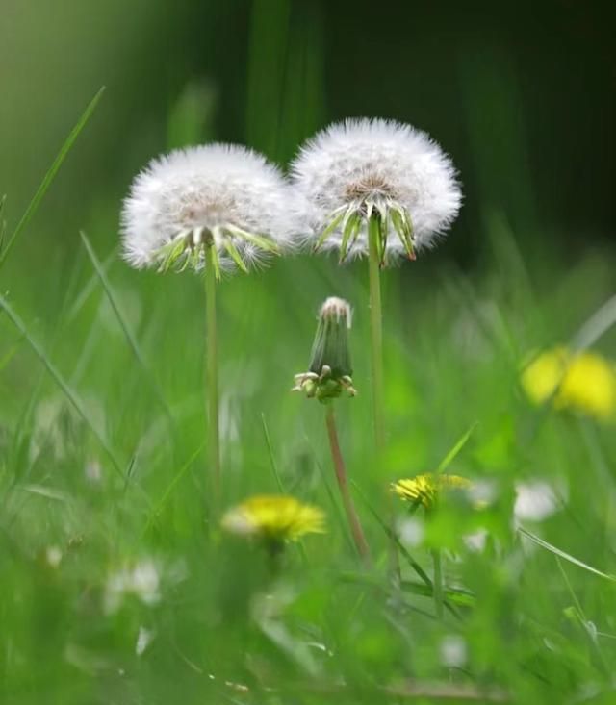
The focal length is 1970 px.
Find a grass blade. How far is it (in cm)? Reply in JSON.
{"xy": [123, 321], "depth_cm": 55.3}
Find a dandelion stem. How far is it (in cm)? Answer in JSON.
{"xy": [213, 371], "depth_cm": 48.5}
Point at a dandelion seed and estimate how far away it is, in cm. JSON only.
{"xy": [207, 210], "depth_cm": 49.7}
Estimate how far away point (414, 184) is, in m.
0.50
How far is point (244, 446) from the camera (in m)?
0.60
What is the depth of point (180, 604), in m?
0.43
